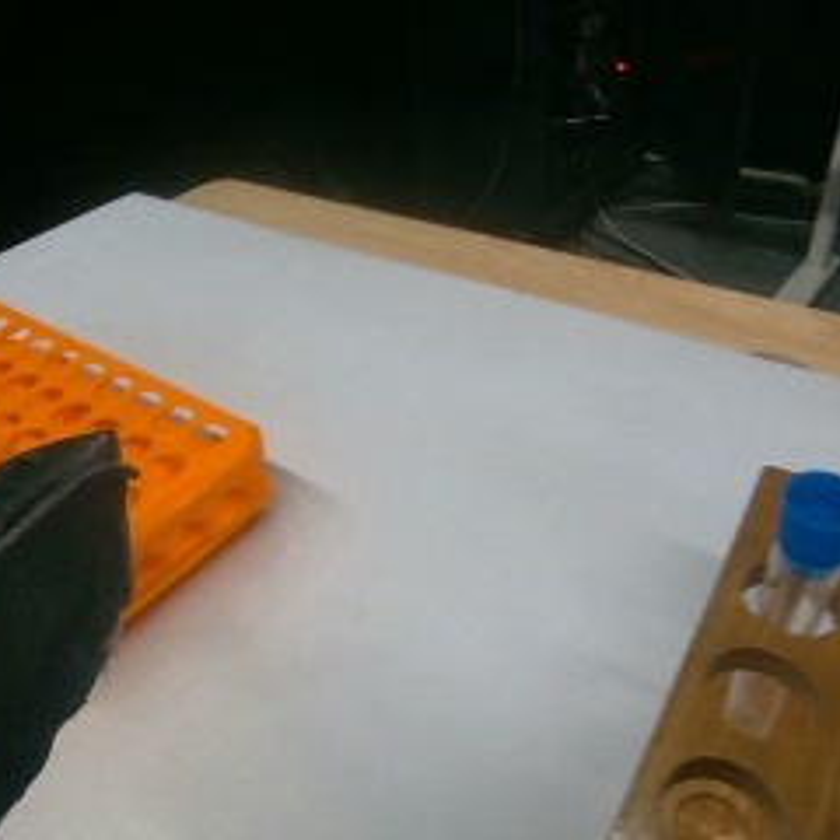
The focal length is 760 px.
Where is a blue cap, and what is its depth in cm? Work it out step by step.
Location: (824, 516)
Edge pixels: (812, 576), (830, 473)
Size in the image = sqrt((830 - 812)**2 + (576 - 473)**2) = 105 px
True size ~ 2.2 cm
Depth = focal length * true size / size in the image = 760 * 2.2 / 105 = 15.9 cm
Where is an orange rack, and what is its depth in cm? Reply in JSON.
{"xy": [33, 386], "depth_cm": 35.9}
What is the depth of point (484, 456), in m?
0.360
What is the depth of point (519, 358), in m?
0.421
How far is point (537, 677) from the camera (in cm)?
26.6
